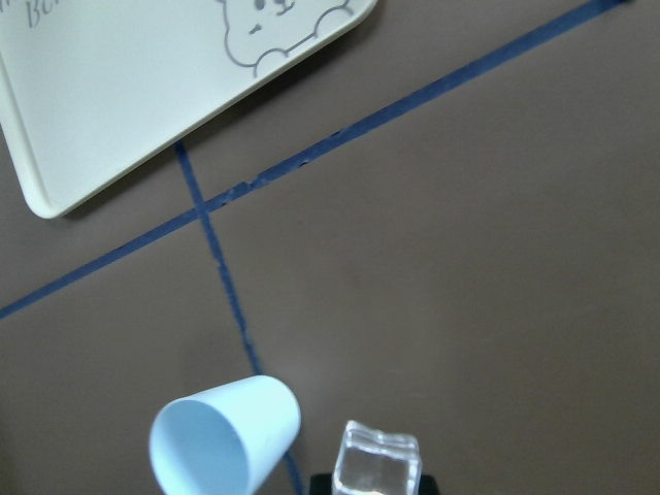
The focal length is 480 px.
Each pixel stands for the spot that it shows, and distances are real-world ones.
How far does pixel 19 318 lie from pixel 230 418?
0.33m

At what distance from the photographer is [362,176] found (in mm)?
328

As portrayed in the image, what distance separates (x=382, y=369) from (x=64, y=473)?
1.158ft

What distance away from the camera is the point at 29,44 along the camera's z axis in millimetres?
454

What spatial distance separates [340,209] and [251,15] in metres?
0.16

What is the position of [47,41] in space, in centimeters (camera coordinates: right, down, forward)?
(-26.5, -19.1, 44.3)

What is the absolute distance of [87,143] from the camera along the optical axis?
1.402 feet

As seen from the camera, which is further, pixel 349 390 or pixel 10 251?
pixel 10 251

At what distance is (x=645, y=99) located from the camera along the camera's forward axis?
261 mm

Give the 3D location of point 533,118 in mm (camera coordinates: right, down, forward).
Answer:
(120, -76, 284)

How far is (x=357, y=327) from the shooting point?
335 millimetres

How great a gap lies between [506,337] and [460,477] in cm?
9.9

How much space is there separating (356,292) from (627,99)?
0.20 metres

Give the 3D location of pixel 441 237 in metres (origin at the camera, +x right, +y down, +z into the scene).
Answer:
(0.072, -0.005, 0.308)

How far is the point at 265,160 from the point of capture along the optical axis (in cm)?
35.8

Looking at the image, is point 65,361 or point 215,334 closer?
point 215,334

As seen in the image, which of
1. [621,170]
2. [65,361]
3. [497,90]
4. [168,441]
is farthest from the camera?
[65,361]

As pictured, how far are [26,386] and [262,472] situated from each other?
0.33 meters

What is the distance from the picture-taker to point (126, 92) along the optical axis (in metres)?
0.41

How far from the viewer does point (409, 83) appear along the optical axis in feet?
1.02

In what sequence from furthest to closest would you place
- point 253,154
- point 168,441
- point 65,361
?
point 65,361 > point 253,154 > point 168,441

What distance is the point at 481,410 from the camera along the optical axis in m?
0.30

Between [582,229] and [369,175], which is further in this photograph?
[369,175]
